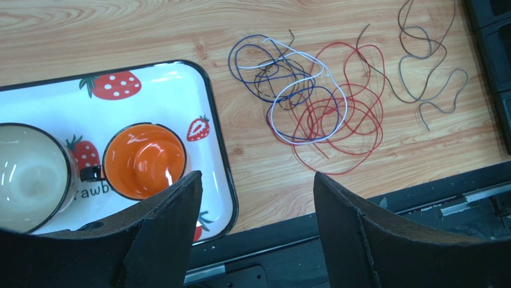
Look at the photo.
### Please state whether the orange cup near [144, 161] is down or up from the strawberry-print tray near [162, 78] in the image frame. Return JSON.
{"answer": "down"}

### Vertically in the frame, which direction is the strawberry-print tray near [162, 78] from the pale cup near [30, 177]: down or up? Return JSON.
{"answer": "up"}

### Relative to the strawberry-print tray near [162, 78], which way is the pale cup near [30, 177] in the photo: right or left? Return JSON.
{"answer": "left"}

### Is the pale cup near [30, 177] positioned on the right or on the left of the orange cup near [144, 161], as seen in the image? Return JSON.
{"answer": "left"}

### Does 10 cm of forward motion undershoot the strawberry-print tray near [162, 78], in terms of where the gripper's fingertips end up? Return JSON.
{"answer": true}

